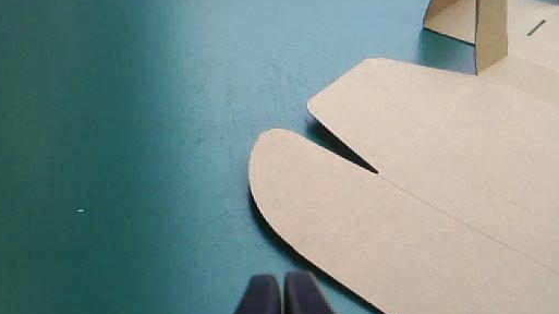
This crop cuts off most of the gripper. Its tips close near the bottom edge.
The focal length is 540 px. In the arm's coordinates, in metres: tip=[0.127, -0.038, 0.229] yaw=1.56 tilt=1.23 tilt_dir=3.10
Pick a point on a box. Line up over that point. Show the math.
Box: at (477, 220)
Going straight down, the gripper lands: below the image
Error right in the image ≈ 0.160 m
Error up in the image ≈ 0.202 m
Image right, in the arm's axes = (cos(yaw), sin(yaw)) = (cos(1.56), sin(1.56)) = (0.011, 1.000)
Image up, in the arm's axes = (-sin(yaw), cos(yaw)) = (-1.000, 0.011)
Move = error right * image right + error up * image up = 0.160 * (0.011, 1.000) + 0.202 * (-1.000, 0.011) = (-0.200, 0.162) m
Target = tip + move = (0.127, -0.038) + (-0.200, 0.162) = (-0.073, 0.124) m
Length of the move = sqrt((-0.200)^2 + 0.162^2) = 0.257 m
Lined up already (within 0.02 m)? 0.257 >= 0.02, so no
